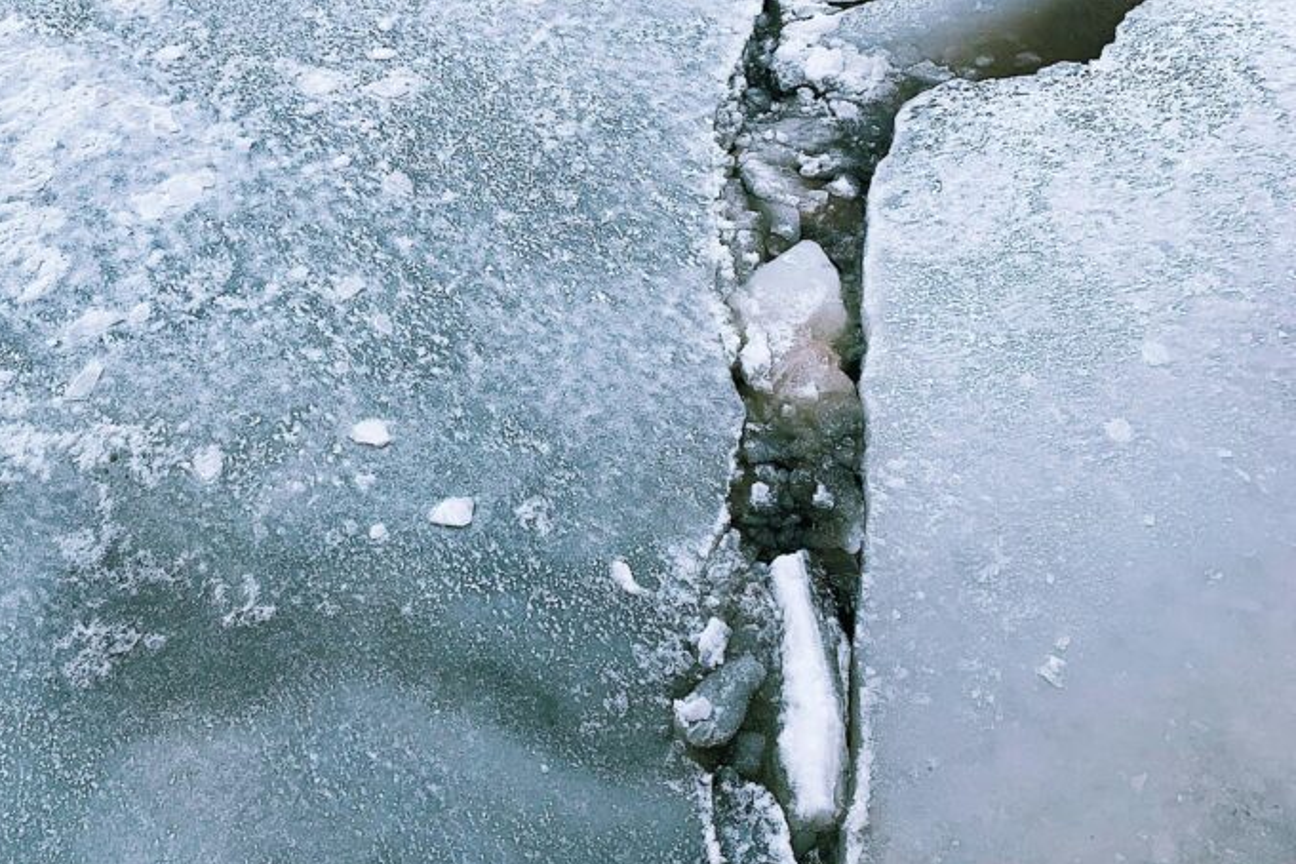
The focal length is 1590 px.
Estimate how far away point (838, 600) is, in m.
4.165
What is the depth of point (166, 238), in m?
5.018
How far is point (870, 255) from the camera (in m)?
4.822
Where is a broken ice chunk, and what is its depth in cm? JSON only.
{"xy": [809, 703], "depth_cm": 398.9}
